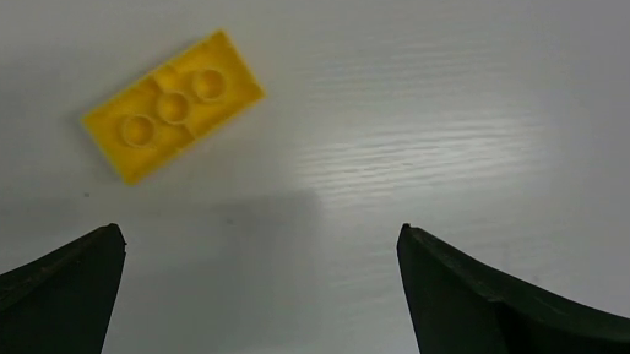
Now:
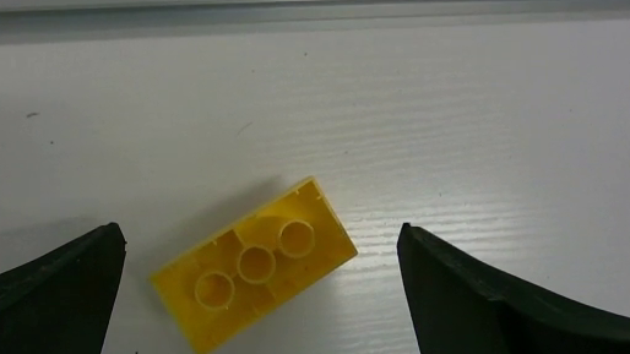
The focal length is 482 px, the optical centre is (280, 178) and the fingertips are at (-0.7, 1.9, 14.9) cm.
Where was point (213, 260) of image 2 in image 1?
[137, 105]
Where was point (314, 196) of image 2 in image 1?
[224, 45]
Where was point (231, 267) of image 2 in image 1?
[152, 111]
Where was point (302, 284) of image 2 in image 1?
[216, 124]
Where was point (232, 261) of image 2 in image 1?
[153, 105]
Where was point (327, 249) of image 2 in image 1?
[240, 94]
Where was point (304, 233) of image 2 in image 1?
[217, 79]
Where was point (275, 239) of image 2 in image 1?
[190, 85]
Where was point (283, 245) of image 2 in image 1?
[198, 90]
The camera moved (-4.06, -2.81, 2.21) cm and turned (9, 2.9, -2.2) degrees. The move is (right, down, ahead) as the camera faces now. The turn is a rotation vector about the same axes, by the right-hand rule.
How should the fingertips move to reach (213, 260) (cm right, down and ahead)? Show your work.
Same point in image 1: (137, 105)
Lens distortion: small
Without the rotation = (137, 105) rotated by (-9, -2.9, 2.2) degrees = (113, 175)
Shift in x = 113 - 213 = -100 px
Pixels from centre = 113 - 280 = -167 px
Depth = (focal length * move right - pixels from centre * move ahead) / shift = (482 * (-4.06) - (-167) * 2.21) / (-100) = (-1956.92 - (-369.07)) / (-100) = -1587.85 / (-100) = 15.9 cm
Right of the camera = (x - centre x) * depth / focal length = (213 - 280) * 15.9 / 482 = -2.2 cm
Down from the camera = (y - centre y) * depth / focal length = (260 - 178) * 15.9 / 482 = 2.7 cm
From the fingertips = (right, down, depth) - fingertips = (-2.2, 2.7, 15.9) - (-0.7, 1.9, 14.9) = (-1.5, 0.8, 1.0) cm
Would the fingertips close on that exact spot? maybe
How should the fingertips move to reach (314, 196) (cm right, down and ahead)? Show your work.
Same point in image 1: (224, 45)
Lens distortion: small
Without the rotation = (224, 45) rotated by (-9, -2.9, 2.2) degrees = (205, 121)
Shift in x = 205 - 314 = -109 px
Pixels from centre = 205 - 280 = -75 px
Depth = (focal length * move right - pixels from centre * move ahead) / shift = (482 * (-4.06) - (-75) * 2.21) / (-109) = (-1956.92 - (-165.75)) / (-109) = -1791.17 / (-109) = 16.4 cm
Right of the camera = (x - centre x) * depth / focal length = (314 - 280) * 16.4 / 482 = 1.2 cm
Down from the camera = (y - centre y) * depth / focal length = (196 - 178) * 16.4 / 482 = 0.6 cm
From the fingertips = (right, down, depth) - fingertips = (1.2, 0.6, 16.4) - (-0.7, 1.9, 14.9) = (1.9, -1.3, 1.5) cm
Would the fingertips close on that exact spot? no
